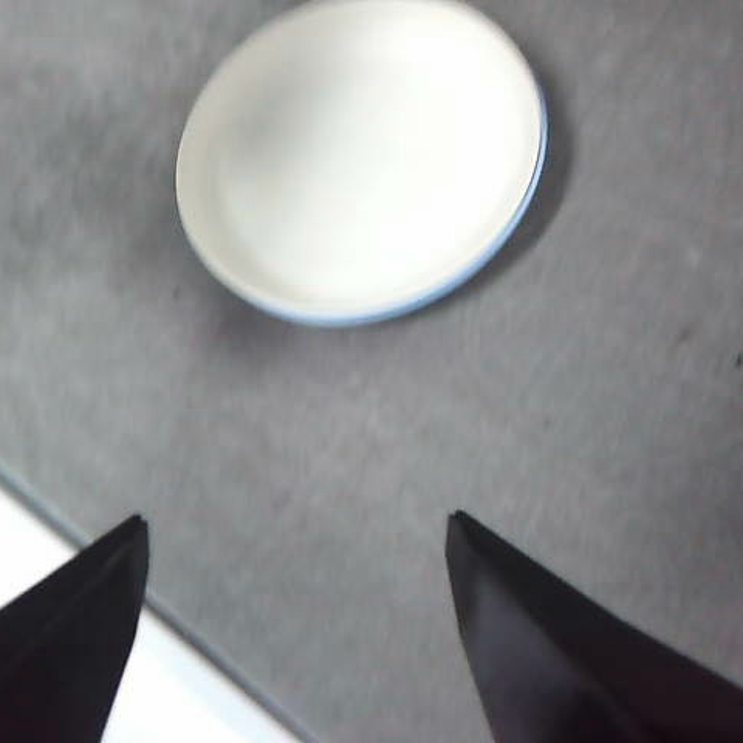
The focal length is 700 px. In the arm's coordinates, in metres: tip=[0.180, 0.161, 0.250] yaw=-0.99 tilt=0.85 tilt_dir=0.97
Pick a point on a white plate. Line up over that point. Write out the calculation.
White plate: at (362, 147)
Spot straight below the gripper: (490, 617)
Error right in the image ≈ -0.045 m
Error up in the image ≈ 0.261 m
Image right, in the arm's axes = (cos(yaw), sin(yaw)) = (cos(-0.99), sin(-0.99)) = (0.549, -0.836)
Image up, in the arm's axes = (-sin(yaw), cos(yaw)) = (0.836, 0.549)
Move = error right × image right + error up × image up = -0.045 × (0.549, -0.836) + 0.261 × (0.836, 0.549) = (0.193, 0.181) m
Target = tip + move = (0.180, 0.161) + (0.193, 0.181) = (0.373, 0.342) m
Distance to move = √(0.193² + 0.181²) = 0.265 m
Lined up before moving (within 0.02 m)? 0.265 ≥ 0.02, so no
